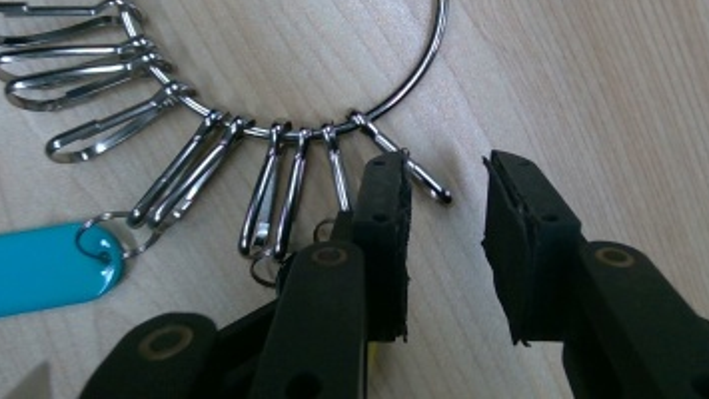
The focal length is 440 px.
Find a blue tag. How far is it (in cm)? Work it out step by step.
Location: (42, 270)
Endpoints: (45, 227), (59, 306)
Size in the image = √((59 - 45)² + (306 - 227)²) = 80 px
Actual size ≈ 2.1 cm
Distance from the camera = focal length · actual size / size in the image = 440 · 2.1 / 80 = 11.6 cm
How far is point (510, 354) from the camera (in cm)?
13.7
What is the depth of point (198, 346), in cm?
5.6
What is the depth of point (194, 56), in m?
0.12
